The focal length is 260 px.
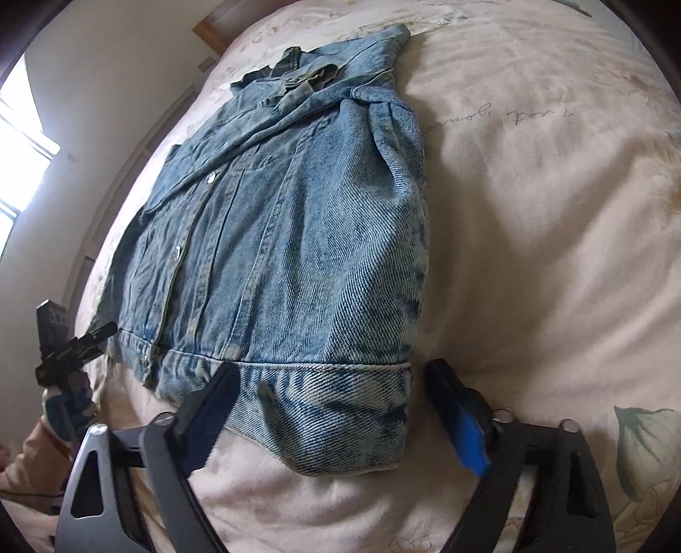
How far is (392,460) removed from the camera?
0.255 ft

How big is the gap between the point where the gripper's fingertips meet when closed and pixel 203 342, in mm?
93

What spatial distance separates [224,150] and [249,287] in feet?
0.696

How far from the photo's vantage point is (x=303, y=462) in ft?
0.252

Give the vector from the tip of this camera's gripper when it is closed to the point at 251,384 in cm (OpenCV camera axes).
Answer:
(-4.2, 0.9, -1.2)

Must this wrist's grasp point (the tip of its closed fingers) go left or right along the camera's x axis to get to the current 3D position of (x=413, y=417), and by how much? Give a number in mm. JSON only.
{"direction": "right", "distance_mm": 30}

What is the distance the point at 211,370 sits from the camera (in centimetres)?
14.0

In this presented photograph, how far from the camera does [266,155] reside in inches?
8.34

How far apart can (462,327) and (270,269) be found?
10.5 cm

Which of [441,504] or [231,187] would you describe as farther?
[231,187]

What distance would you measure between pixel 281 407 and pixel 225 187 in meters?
0.213

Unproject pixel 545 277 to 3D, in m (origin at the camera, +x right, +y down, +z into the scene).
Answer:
(0.085, -0.005, 0.082)

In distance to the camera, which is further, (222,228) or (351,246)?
(222,228)

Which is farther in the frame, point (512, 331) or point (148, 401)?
point (148, 401)

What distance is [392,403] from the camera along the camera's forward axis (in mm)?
78

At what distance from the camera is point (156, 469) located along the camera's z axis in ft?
0.144

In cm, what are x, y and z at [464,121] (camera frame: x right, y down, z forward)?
(7.9, -10.5, 12.4)

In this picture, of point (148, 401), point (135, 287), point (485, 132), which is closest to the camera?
point (485, 132)

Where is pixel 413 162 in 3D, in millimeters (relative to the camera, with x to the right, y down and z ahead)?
(40, -66, 120)

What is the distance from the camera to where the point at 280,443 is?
88 millimetres

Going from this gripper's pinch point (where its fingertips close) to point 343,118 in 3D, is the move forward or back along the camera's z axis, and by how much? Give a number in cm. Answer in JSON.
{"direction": "forward", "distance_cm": 3.2}

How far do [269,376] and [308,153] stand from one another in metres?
0.154

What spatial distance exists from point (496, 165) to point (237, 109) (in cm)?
37.4

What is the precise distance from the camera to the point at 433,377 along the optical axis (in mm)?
89

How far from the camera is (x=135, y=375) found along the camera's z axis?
0.635 ft

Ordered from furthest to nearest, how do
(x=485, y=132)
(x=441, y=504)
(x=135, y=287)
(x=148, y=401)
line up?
1. (x=135, y=287)
2. (x=148, y=401)
3. (x=485, y=132)
4. (x=441, y=504)

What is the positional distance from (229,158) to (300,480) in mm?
315
